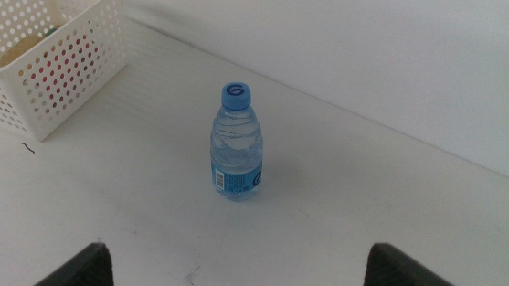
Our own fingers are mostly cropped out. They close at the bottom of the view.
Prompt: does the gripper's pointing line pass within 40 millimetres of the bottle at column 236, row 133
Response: no

